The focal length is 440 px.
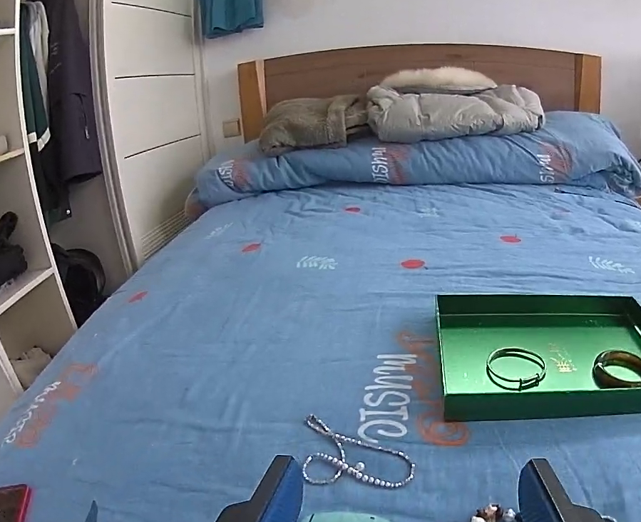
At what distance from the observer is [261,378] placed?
0.512m

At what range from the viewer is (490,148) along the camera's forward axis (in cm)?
132.4

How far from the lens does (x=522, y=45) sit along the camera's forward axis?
1.595m

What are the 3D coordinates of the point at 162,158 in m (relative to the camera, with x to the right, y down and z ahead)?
(-0.647, -0.430, 1.684)

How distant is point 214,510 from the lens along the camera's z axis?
1.112ft

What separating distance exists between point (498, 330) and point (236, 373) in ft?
1.126

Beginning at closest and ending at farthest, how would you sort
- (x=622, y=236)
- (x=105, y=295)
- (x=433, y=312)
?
(x=433, y=312) < (x=622, y=236) < (x=105, y=295)

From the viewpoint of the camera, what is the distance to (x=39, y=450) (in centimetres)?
45.7

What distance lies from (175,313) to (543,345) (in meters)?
0.588

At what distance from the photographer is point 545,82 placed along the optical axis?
1582 millimetres

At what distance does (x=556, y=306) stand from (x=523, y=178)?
35.01 inches

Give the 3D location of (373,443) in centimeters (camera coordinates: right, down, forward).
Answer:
(4.6, 16.9, 38.3)

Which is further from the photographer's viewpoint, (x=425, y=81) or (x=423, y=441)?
(x=425, y=81)

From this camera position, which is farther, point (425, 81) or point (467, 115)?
point (425, 81)

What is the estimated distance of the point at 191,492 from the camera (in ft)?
1.192

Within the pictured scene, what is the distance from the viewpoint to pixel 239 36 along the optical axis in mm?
1832

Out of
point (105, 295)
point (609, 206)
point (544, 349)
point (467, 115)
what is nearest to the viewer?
point (544, 349)

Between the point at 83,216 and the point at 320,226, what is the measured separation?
0.990 meters

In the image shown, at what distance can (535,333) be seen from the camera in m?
0.514

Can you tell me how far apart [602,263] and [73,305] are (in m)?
1.579

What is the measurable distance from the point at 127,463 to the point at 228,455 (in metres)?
0.126

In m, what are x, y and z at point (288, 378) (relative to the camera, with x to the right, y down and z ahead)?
(-0.040, 0.136, 0.506)

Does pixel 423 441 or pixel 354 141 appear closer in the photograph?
pixel 423 441
